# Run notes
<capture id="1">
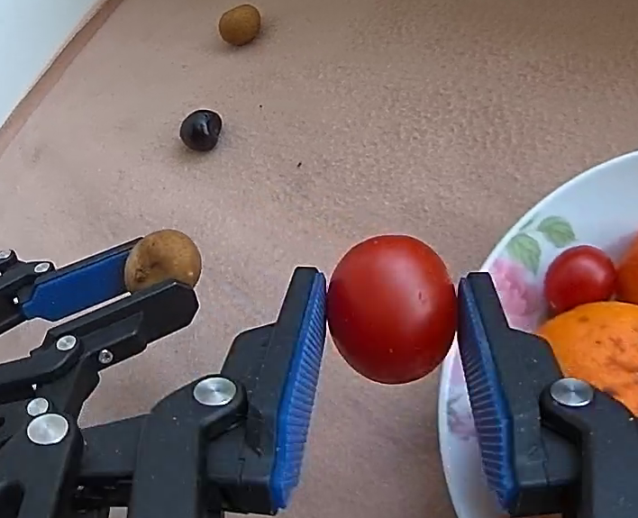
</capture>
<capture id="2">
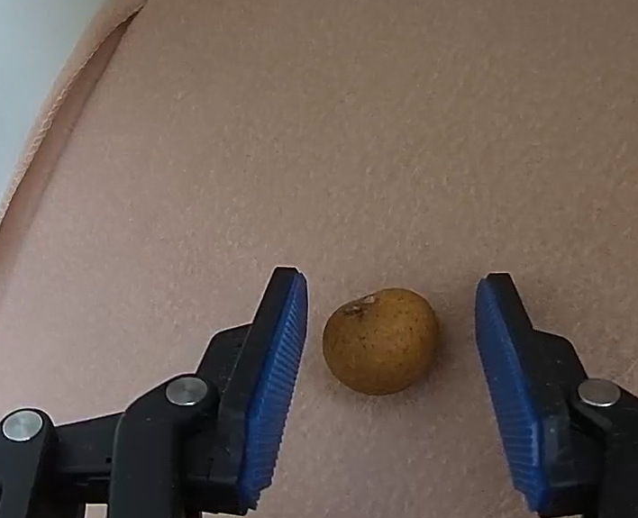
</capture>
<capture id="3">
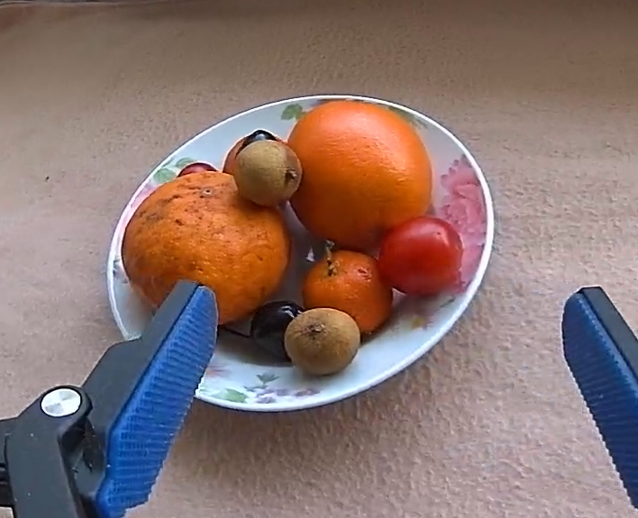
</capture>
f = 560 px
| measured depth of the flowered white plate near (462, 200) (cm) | 24 |
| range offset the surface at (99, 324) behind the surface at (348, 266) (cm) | 5 |
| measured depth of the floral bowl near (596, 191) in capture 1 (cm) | 18 |
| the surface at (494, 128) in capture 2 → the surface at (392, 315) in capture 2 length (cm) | 5 |
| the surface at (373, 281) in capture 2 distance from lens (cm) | 14 |
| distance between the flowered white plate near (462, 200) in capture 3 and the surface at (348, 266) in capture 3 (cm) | 6 |
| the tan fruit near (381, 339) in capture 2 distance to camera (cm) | 12 |
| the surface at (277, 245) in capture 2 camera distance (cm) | 16 |
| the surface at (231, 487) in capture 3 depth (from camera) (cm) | 21 |
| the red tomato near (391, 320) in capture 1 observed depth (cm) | 11 |
